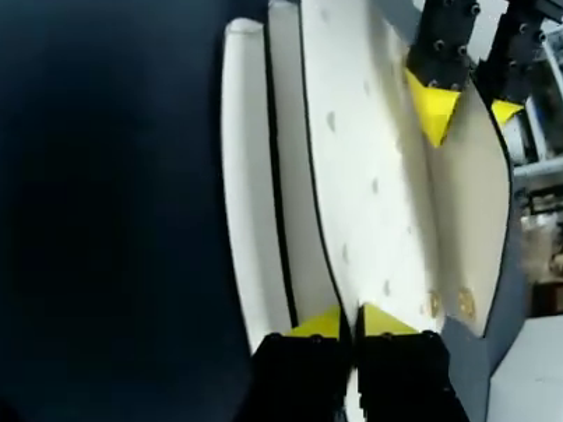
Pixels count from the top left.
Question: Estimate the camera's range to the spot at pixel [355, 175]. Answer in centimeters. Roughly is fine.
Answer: 12 centimeters

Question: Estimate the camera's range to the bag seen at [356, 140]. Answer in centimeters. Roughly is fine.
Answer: 12 centimeters

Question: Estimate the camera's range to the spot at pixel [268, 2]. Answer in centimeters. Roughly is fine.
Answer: 18 centimeters

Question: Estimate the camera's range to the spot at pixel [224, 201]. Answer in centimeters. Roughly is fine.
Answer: 14 centimeters

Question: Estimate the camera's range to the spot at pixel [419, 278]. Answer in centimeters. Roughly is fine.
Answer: 15 centimeters

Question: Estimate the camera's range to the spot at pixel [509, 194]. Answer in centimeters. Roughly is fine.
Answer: 10 centimeters

